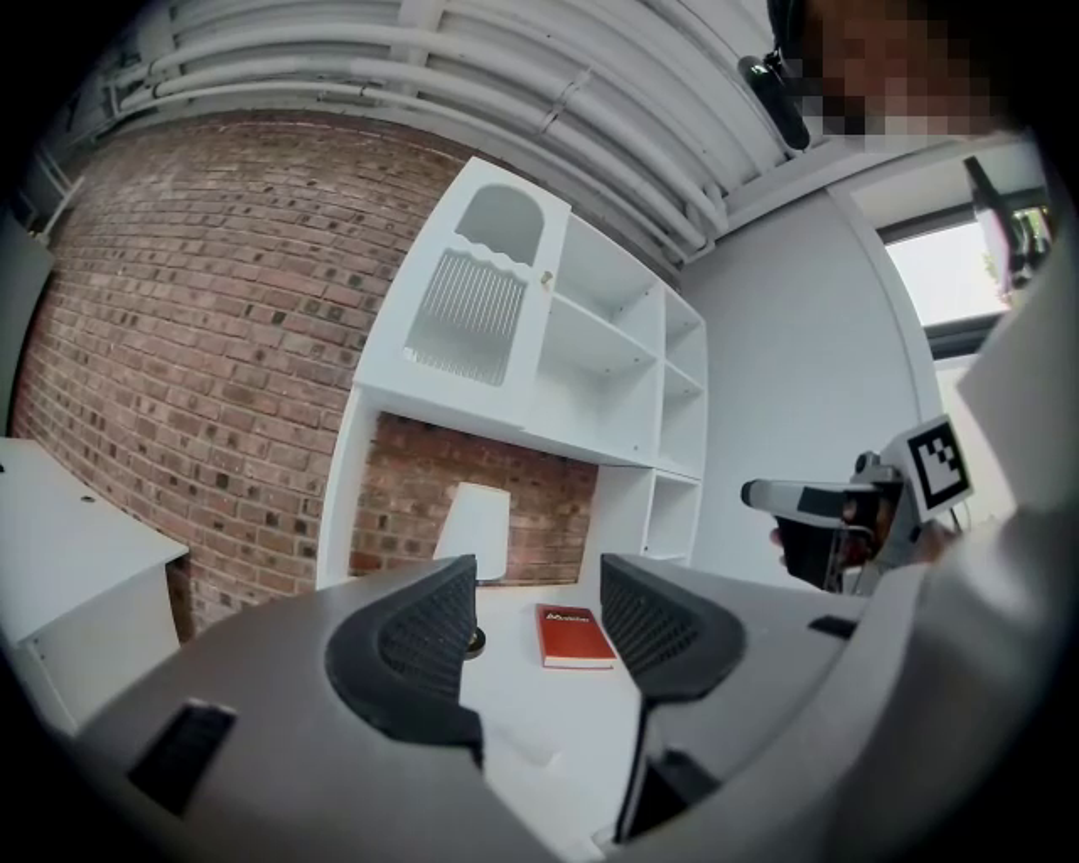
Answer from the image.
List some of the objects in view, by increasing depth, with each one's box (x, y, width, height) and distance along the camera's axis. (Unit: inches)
white cabinet: [317, 158, 389, 429]; 18.5 in
white desk lamp: [435, 482, 76, 175]; 18.6 in
red book: [536, 605, 79, 64]; 21.1 in

